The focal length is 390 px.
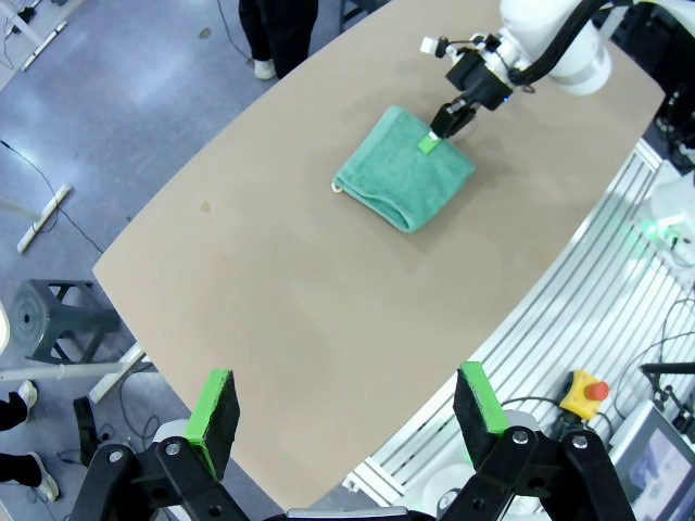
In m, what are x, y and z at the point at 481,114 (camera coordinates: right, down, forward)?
(0.249, -0.282, 0.664)

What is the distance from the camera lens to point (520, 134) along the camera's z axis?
65.2 cm

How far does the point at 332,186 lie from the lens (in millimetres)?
658

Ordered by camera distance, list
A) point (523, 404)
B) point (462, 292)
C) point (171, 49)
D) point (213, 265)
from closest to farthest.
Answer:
1. point (462, 292)
2. point (213, 265)
3. point (523, 404)
4. point (171, 49)

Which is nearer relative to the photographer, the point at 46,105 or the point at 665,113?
the point at 665,113

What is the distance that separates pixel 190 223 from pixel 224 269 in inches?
4.45

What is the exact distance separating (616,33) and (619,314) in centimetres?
196.8

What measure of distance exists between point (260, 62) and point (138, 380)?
60.19 inches

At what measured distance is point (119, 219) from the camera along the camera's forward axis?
1.671 m

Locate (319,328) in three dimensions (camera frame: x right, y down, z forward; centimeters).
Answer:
(-4.3, 9.7, 61.8)

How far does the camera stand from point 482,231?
0.625 m

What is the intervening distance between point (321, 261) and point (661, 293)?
2.552 ft

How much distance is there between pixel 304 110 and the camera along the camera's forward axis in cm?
69.4

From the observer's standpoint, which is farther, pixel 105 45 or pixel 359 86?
pixel 105 45

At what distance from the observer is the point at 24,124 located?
1882 mm

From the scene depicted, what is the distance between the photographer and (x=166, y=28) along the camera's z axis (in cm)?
188.1

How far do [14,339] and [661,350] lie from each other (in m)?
2.129

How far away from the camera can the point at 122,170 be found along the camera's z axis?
5.642 feet

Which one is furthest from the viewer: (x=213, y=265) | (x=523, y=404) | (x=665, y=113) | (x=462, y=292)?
(x=665, y=113)

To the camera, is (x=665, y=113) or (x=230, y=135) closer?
(x=230, y=135)

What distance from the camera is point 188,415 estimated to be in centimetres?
148.2

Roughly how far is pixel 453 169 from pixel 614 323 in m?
0.497

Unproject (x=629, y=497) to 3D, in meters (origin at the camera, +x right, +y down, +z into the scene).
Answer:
(0.597, 0.488, 0.570)
